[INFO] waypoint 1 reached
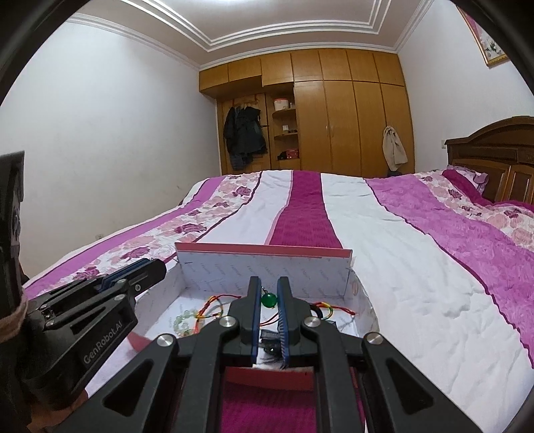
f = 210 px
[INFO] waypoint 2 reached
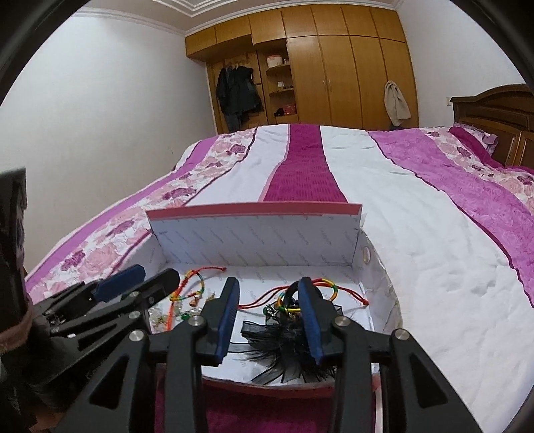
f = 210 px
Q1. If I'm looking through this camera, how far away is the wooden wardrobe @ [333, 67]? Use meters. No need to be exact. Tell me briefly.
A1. Somewhere near 1.8 metres.

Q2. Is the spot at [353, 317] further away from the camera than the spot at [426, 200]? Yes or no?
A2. no

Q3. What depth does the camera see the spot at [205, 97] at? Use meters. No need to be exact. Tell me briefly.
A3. 2.6 metres.

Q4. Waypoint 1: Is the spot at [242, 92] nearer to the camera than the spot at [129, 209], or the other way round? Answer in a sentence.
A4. That's the spot at [129, 209].

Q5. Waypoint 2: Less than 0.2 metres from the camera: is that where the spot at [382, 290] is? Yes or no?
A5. yes

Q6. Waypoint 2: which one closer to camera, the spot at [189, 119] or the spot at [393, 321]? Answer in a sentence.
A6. It's the spot at [393, 321].

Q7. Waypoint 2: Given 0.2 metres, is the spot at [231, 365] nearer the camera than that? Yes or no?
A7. yes

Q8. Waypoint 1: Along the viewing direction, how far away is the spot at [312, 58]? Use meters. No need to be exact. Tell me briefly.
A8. Roughly 2.0 metres from the viewpoint.

